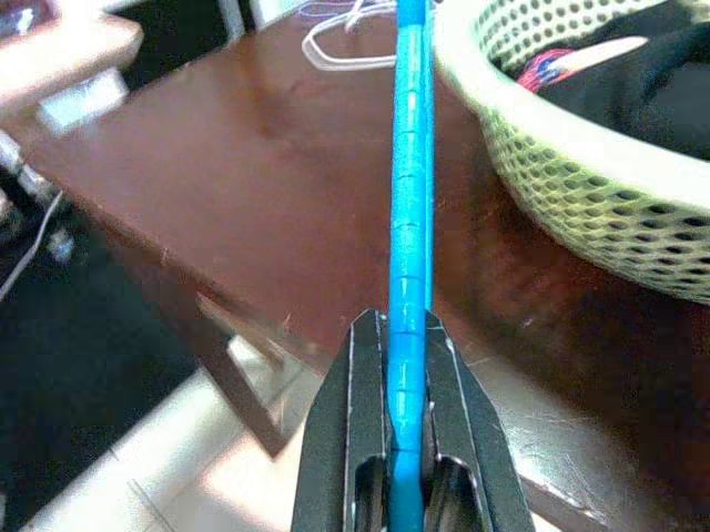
Work out how far the point at <44, 34> is from the camera's viewpoint. Answer in cm. Reply in plain English.
The depth of the point at <44, 34> is 55.8 cm.
Tell me the distance from the viewpoint to the point at <183, 514>. Answer in cm. Reply in plain English.
From the lens, the point at <183, 514> is about 85.7 cm away.
Which object, the point at <356, 411> or the point at <406, 90>, has more distance to the camera? Reply in plain English.
Measured from the camera, the farther of the point at <356, 411> and the point at <406, 90> is the point at <406, 90>.
i need the depth for the point at <225, 166>
Answer in cm. Reply in plain English.
The distance from the camera to the point at <225, 166> is 35.7 cm.
How far apart, point to point, are the point at <44, 34> and the point at <225, 166> in cm? Reply in plain English.
Taking depth into account, the point at <44, 34> and the point at <225, 166> are 40.6 cm apart.
Tell me the distance between the camera and the point at <507, 479>. Answer in cm. Reply in plain English.
In this image, the depth of the point at <507, 479> is roughly 6.5 cm.
